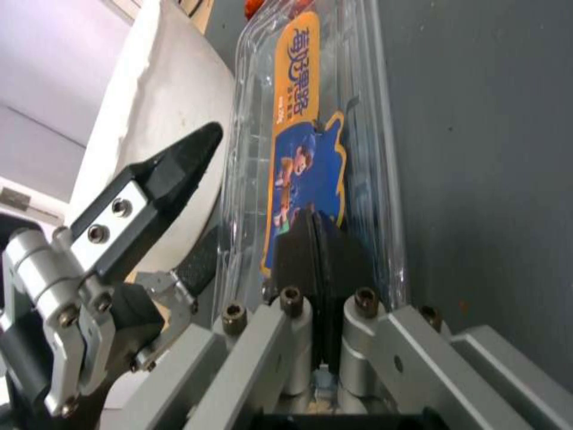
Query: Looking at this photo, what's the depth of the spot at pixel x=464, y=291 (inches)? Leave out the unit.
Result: 4.1
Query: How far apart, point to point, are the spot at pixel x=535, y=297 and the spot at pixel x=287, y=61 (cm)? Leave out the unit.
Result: 14.8
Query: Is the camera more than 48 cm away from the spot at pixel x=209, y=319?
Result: No
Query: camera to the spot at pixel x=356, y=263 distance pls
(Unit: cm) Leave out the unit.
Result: 10.6
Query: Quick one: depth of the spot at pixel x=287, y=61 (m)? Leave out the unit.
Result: 0.177
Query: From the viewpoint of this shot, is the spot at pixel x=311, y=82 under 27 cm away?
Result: Yes
